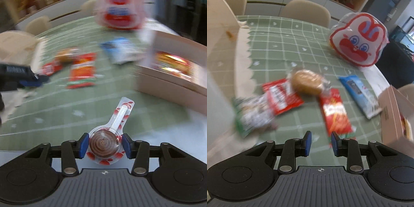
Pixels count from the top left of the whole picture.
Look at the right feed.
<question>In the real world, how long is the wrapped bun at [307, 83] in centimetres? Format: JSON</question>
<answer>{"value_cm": 8.8}</answer>
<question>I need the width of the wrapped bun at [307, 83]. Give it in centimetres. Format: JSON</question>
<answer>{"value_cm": 5.1}</answer>
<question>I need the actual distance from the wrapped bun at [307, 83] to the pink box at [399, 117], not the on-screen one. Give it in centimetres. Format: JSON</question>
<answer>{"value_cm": 24.0}</answer>
